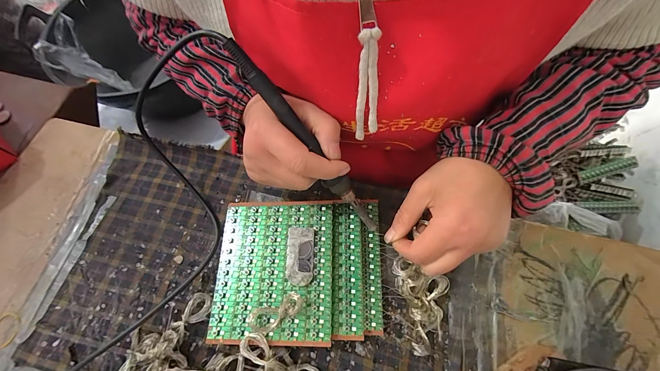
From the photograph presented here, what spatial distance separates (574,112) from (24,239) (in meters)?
0.558

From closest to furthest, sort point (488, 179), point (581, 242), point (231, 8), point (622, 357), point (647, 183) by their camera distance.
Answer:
point (231, 8)
point (488, 179)
point (622, 357)
point (581, 242)
point (647, 183)

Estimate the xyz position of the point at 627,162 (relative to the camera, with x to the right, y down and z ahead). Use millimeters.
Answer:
(542, -42, 512)

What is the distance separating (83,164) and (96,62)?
0.486 metres

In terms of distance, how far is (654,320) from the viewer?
10.21 inches

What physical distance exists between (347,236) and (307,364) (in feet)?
0.383

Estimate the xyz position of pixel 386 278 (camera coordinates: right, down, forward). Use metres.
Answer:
(0.056, 0.091, 0.275)

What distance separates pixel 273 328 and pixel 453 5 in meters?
0.273

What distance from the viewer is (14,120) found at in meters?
0.370

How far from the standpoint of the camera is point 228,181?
12.73 inches

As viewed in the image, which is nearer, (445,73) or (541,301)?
(445,73)

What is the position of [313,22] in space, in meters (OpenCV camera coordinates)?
(-0.010, -0.103, 0.177)

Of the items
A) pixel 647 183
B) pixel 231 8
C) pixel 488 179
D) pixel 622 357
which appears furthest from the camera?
pixel 647 183

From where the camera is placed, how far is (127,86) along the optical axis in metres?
0.700

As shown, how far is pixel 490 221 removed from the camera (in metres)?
0.218

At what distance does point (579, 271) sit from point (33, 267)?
0.557 meters

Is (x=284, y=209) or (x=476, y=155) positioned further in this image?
(x=284, y=209)

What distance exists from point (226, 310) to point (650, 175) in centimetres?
77.2

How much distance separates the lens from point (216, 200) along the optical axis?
314 millimetres

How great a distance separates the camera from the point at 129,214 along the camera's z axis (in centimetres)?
31.2

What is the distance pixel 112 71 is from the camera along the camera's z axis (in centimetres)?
69.4

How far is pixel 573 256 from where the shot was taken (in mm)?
283

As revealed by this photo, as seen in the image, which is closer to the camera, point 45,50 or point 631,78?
point 631,78
